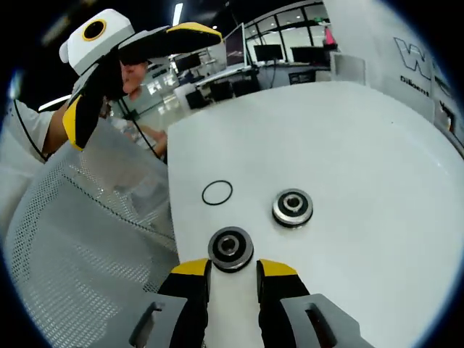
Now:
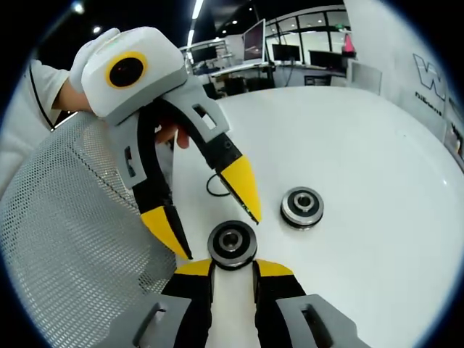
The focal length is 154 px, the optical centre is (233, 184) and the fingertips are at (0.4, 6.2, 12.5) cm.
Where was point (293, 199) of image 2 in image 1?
[283, 201]
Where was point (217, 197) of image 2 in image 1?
[213, 206]
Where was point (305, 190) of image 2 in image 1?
[294, 191]
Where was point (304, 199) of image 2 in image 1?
[293, 200]
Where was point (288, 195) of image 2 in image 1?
[278, 198]
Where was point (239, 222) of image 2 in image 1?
[235, 228]
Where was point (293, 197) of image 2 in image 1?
[283, 199]
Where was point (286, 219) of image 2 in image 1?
[277, 220]
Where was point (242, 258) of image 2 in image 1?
[240, 260]
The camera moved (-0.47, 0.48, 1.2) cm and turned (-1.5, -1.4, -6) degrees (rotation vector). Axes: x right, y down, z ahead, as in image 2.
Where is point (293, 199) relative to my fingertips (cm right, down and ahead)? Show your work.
In image 1: (283, 201)
Lens distortion: small
Without the rotation = (283, 201) rotated by (1.5, 1.4, 6) degrees = (285, 202)
Parallax in x = 285 − 293 = -8 px, too small to triangulate
Depth by eye ≈ 13.3 cm
Right of the camera ≈ 5.5 cm
Down from the camera ≈ 1.4 cm
Offset = (right, down, depth) − fingertips = (5.5, 1.4, 13.3) − (0.4, 6.2, 12.5) = (5.1, -4.8, 0.8) cm
Between the fingers? no
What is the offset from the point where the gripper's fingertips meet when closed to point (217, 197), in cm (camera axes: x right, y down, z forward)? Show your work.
In image 1: (213, 206)
Lens distortion: small
Without the rotation = (213, 206) rotated by (1.5, 1.4, 6) degrees = (215, 200)
Parallax in y = 200 − 197 = 3 px, too small to triangulate
Depth by eye ≈ 18.0 cm
Right of the camera = (x − centre x) × depth ÷ focal length = (217 − 233) × 18.0 ÷ 154 = -1.9 cm
Down from the camera = (y − centre y) × depth ÷ focal length = (197 − 184) × 18.0 ÷ 154 = 1.5 cm
Offset = (right, down, depth) − fingertips = (-1.9, 1.5, 18.0) − (0.4, 6.2, 12.5) = (-2.3, -4.7, 5.5) cm
Between the fingers? no
